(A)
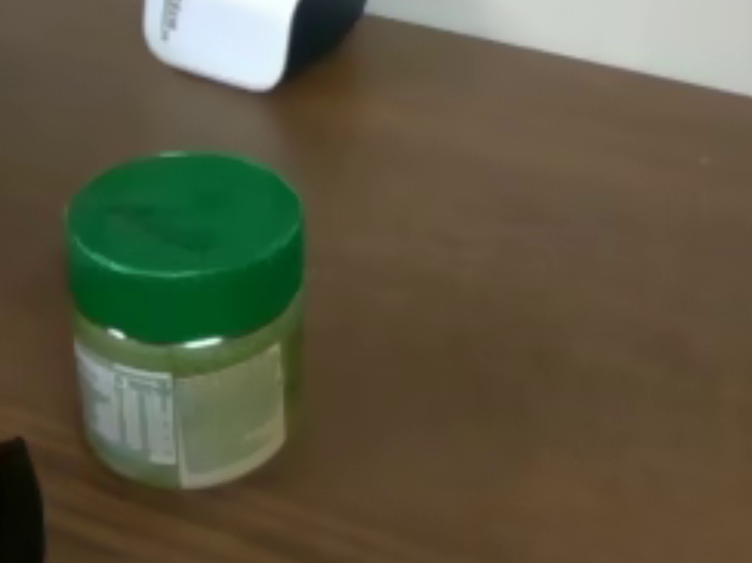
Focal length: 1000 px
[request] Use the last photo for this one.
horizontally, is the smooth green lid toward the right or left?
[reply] left
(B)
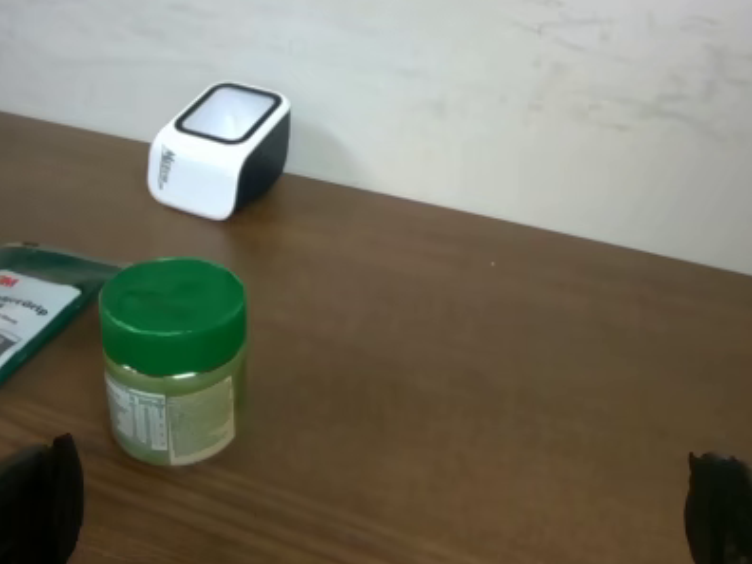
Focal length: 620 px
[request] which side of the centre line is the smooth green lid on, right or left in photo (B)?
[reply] left
